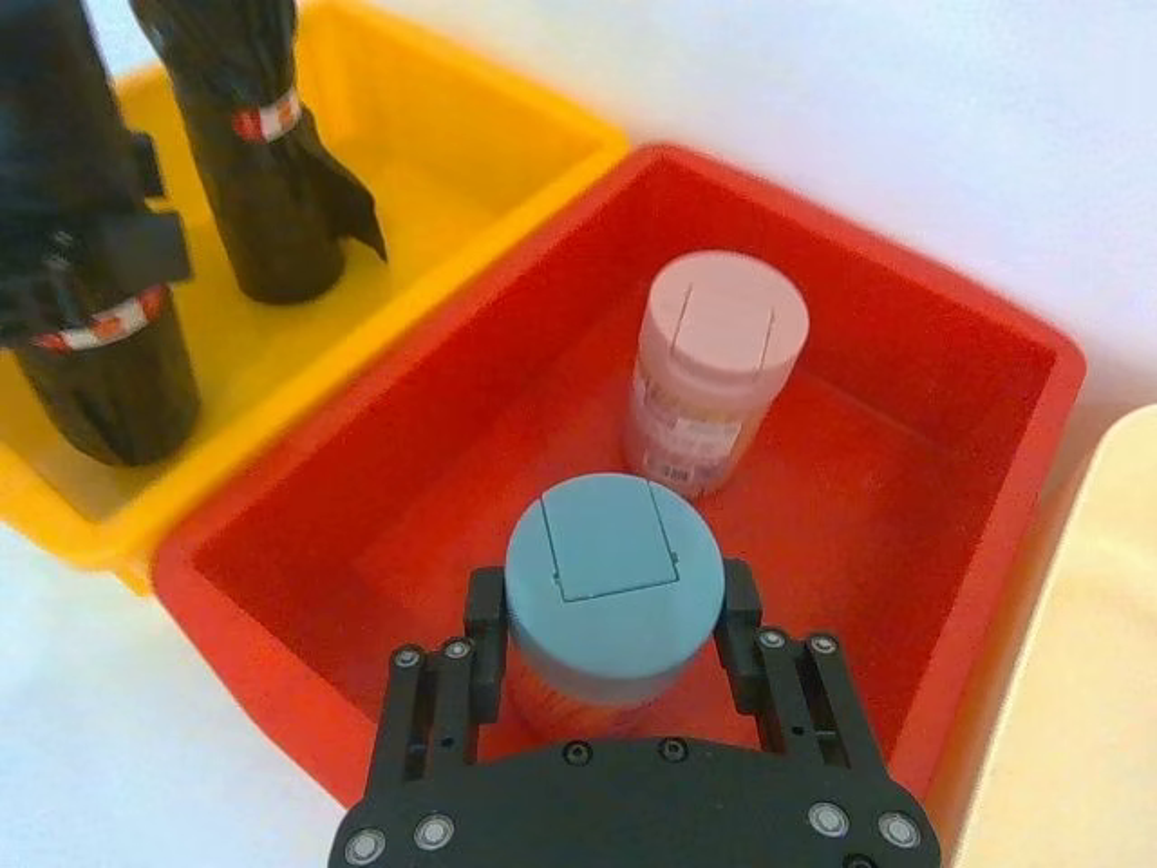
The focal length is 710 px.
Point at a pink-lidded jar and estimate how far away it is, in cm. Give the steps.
Location: (718, 360)
Edge pixels: (639, 336), (771, 402)
Size in pixels = √((771 − 639)² + (402 − 336)²) = 148 px
Physical size ≈ 4.6 cm
Distance from the camera = focal length × physical size / size in pixels = 710 × 4.6 / 148 = 22.1 cm
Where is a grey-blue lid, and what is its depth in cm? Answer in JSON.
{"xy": [606, 568], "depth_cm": 15.4}
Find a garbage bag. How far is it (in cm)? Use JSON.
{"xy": [82, 353], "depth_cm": 20.4}
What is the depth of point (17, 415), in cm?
25.4
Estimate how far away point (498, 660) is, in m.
0.14
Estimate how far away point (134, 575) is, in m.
0.21
